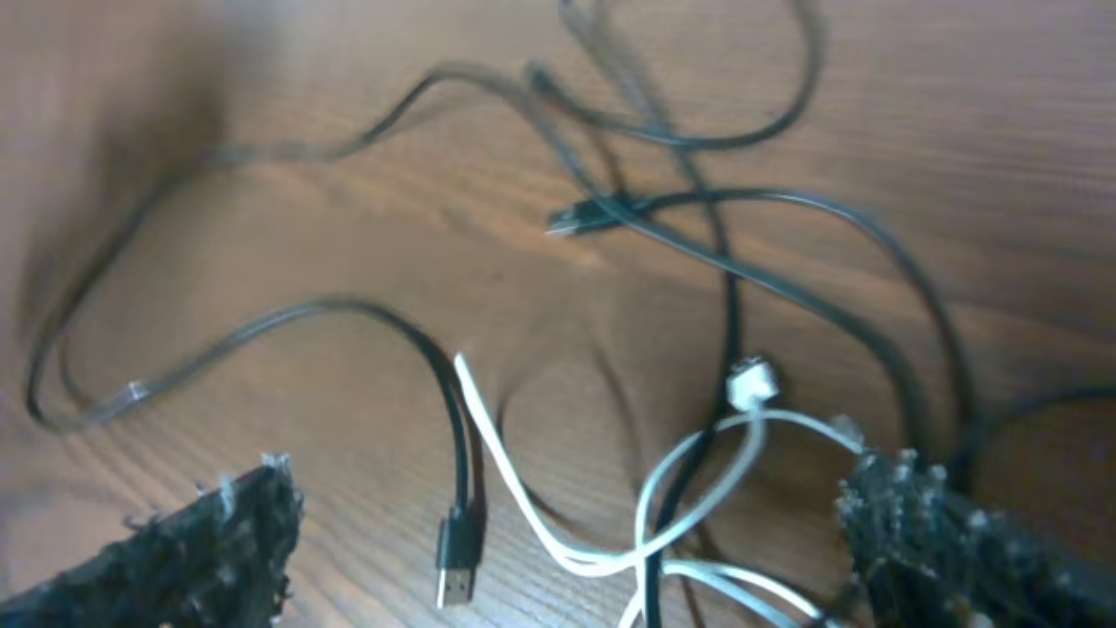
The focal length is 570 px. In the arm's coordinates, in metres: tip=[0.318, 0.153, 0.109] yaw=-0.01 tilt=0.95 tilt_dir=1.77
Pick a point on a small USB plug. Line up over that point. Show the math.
Small USB plug: pixel (459, 532)
Going straight down, the gripper lands at: (647, 568)
Offset right in the picture ~ -0.070 m
Offset up in the picture ~ 0.013 m
Picture right, in the arm's axes = (cos(yaw), sin(yaw)) = (cos(-0.01), sin(-0.01)) = (1.000, -0.010)
Picture up, in the arm's axes = (-sin(yaw), cos(yaw)) = (0.010, 1.000)
Move = offset right * picture right + offset up * picture up = -0.070 * (1.000, -0.010) + 0.013 * (0.010, 1.000) = (-0.070, 0.014) m
Target = tip + move = (0.318, 0.153) + (-0.070, 0.014) = (0.248, 0.167) m
Length of the move = sqrt((-0.070)**2 + 0.014**2) = 0.071 m
Lined up already (within 0.02 m)? 0.071 >= 0.02, so no
